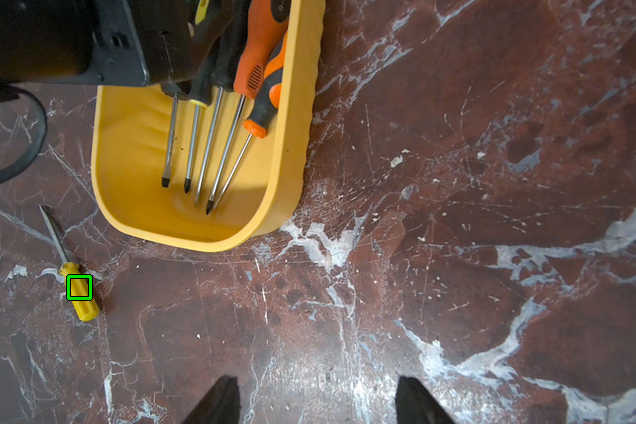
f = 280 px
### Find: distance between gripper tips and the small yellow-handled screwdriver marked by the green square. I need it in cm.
32.9

